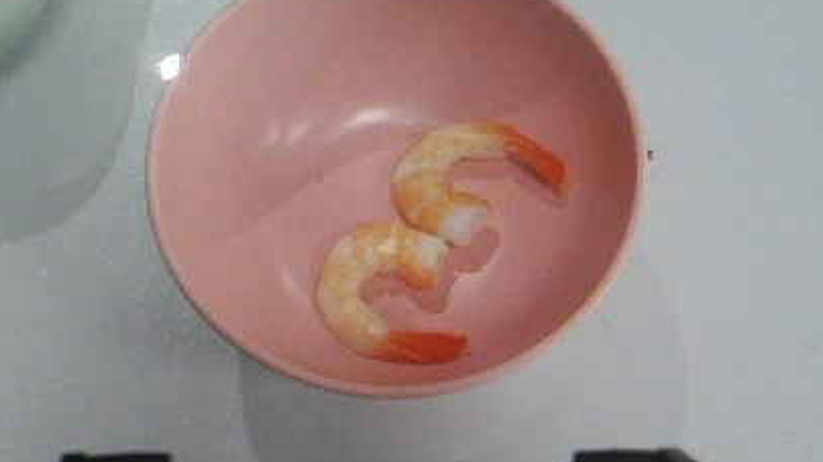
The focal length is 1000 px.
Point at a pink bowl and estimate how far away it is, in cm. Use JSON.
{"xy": [363, 47], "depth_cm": 31.9}
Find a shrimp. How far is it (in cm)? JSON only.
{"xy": [381, 249], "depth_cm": 31.4}
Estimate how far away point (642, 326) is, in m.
0.317
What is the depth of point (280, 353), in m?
0.267
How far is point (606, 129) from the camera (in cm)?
28.7
